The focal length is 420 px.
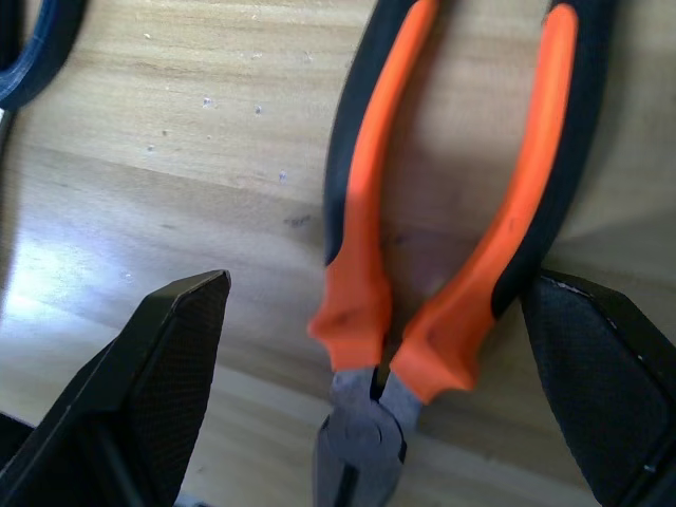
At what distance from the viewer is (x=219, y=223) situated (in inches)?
4.68

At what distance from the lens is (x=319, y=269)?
11.1 cm

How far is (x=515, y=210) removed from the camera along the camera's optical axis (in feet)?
0.281

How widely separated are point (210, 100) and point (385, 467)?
106 mm

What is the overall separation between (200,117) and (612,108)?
99mm

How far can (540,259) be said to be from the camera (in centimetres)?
8.9

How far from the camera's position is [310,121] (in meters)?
0.105

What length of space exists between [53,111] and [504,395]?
0.507 feet

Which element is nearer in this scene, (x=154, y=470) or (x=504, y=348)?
(x=154, y=470)

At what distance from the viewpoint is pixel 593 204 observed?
0.089m

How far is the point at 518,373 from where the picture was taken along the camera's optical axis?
0.097 meters

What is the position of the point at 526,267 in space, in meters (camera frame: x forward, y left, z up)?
(0.088, -0.041, -0.003)

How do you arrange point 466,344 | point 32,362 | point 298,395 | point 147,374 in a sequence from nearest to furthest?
point 147,374, point 466,344, point 298,395, point 32,362

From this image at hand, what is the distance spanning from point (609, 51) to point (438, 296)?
2.34 inches

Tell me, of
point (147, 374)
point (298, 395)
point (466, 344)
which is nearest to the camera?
point (147, 374)

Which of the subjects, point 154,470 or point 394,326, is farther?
point 394,326

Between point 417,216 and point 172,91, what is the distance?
0.077m

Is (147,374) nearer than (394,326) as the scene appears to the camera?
Yes

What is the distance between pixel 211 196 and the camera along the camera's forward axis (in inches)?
4.66

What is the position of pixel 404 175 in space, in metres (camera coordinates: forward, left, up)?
(0.099, -0.017, 0.018)

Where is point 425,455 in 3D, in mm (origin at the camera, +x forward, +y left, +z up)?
(109, -24, -54)

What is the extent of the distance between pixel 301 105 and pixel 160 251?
64 millimetres

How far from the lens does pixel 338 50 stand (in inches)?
3.93
